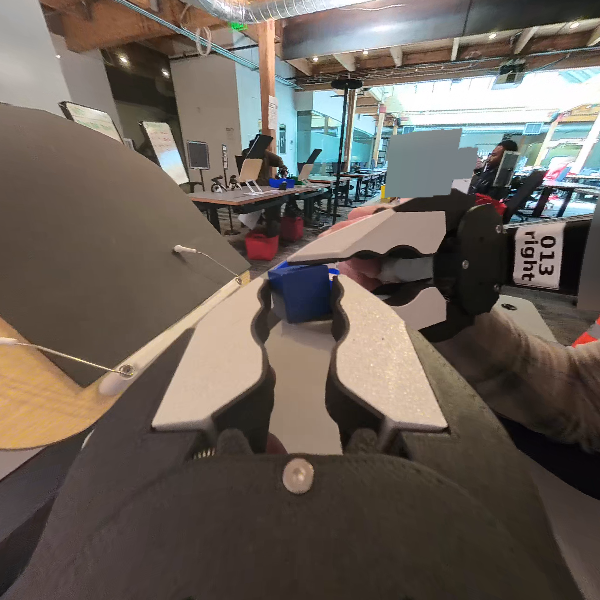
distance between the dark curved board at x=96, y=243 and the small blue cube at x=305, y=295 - 26.9 cm
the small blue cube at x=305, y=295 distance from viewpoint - 12.4 cm
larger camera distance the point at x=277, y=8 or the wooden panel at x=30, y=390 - the point at x=277, y=8
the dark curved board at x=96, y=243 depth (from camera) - 26.9 cm
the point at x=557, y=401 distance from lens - 26.9 cm
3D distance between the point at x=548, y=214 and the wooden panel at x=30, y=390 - 568.5 cm
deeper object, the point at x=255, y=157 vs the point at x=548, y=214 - the point at x=548, y=214
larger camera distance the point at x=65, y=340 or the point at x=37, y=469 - the point at x=37, y=469
